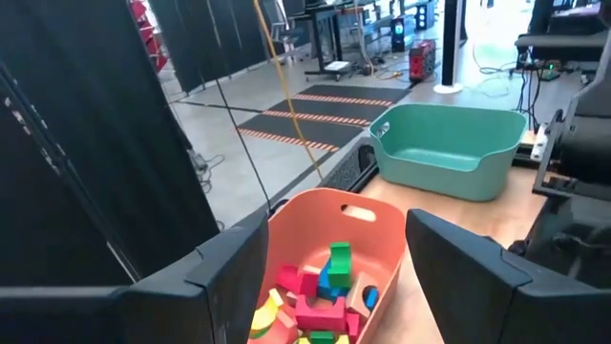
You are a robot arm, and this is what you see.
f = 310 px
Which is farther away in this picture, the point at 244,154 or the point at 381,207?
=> The point at 244,154.
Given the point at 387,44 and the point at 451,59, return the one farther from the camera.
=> I think the point at 387,44.
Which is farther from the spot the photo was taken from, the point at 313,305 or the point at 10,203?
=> The point at 10,203 is more distant.
